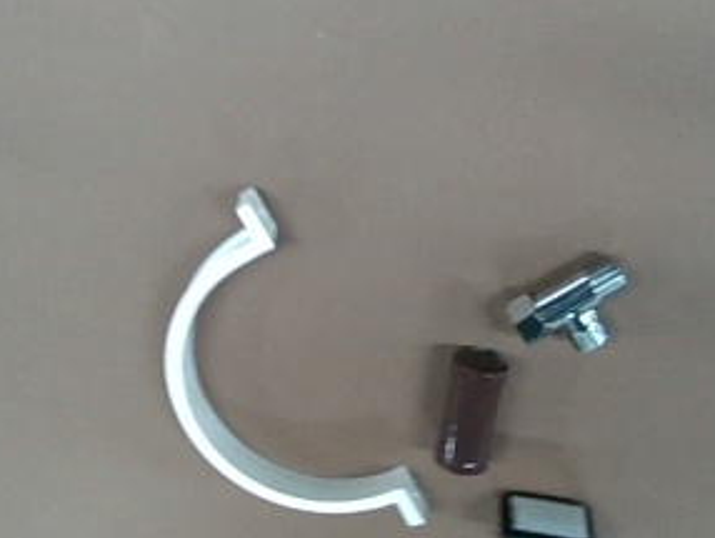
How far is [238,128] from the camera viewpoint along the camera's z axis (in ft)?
1.57

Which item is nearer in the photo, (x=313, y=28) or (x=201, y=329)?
(x=313, y=28)

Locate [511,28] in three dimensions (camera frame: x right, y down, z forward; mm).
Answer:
(72, -113, 451)

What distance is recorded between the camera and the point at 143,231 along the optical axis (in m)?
0.50

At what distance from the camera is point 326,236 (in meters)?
0.49

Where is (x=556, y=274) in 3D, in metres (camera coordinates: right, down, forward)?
(0.101, 0.002, 0.491)

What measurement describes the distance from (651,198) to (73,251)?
0.30m

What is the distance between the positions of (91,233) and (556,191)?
23.8 centimetres

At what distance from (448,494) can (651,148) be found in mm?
218

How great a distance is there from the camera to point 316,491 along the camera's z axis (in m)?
0.53

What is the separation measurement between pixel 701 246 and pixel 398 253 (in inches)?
5.97

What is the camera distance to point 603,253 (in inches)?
19.09

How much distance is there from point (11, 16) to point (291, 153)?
0.15m

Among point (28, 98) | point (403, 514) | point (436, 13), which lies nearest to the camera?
point (436, 13)

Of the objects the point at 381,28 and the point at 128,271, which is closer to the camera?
the point at 381,28

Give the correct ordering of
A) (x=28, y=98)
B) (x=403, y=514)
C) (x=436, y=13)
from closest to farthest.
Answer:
1. (x=436, y=13)
2. (x=28, y=98)
3. (x=403, y=514)

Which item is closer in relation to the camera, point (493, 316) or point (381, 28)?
point (381, 28)

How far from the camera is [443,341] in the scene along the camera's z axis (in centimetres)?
50.9

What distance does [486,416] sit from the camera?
0.49 meters

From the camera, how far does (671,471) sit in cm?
52.5

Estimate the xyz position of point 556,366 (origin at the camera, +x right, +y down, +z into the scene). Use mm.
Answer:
(105, 51, 509)

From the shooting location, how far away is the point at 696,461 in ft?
1.71

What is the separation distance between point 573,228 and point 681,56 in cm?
9.7
